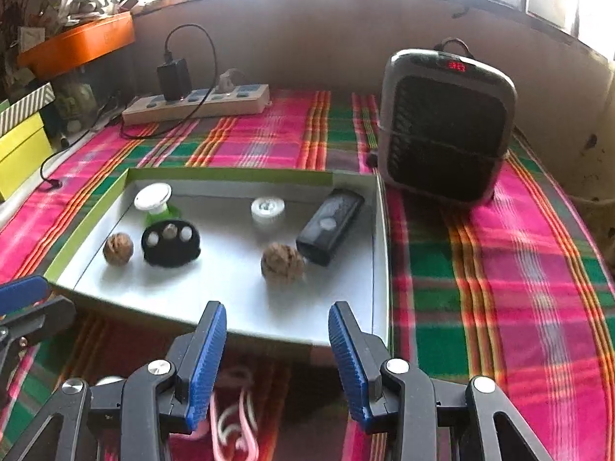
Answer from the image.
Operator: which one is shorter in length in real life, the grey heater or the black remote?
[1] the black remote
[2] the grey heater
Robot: 1
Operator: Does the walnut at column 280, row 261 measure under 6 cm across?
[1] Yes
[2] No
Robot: 1
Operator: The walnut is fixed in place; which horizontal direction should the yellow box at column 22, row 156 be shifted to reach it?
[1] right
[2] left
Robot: 1
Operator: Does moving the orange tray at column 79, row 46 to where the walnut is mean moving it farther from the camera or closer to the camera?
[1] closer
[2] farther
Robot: 1
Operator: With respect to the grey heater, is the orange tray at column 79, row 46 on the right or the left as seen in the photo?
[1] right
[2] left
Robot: 2
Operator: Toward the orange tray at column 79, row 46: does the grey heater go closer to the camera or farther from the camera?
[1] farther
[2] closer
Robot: 1
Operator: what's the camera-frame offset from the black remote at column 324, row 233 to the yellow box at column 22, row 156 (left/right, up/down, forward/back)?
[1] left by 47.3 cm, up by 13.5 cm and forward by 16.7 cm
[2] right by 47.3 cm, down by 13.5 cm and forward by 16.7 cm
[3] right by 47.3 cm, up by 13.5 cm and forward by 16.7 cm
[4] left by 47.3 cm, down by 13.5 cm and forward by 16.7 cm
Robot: 1
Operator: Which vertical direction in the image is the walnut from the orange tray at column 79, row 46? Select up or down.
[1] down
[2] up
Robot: 1
